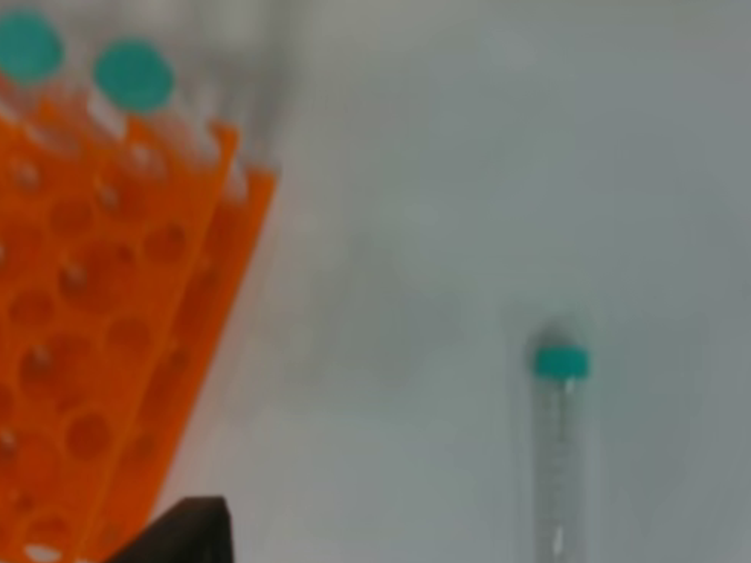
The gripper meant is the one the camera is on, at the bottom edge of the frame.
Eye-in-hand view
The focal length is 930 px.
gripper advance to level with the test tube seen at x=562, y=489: 19.6 centimetres
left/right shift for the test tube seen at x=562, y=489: Right by 3.4 centimetres
